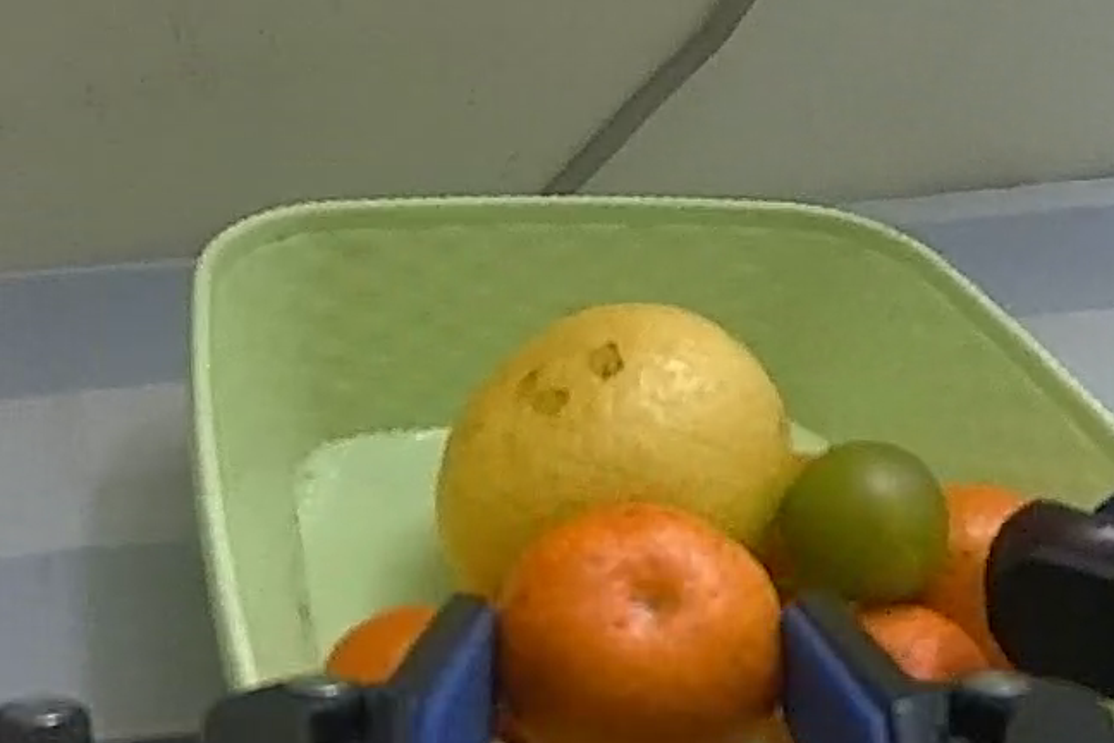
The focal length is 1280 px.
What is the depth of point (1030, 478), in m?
0.26
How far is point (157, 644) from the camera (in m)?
0.22
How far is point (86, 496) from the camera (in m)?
0.25
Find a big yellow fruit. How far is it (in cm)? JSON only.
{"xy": [614, 446], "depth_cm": 20.7}
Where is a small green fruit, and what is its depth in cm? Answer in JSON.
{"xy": [863, 520], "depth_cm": 21.2}
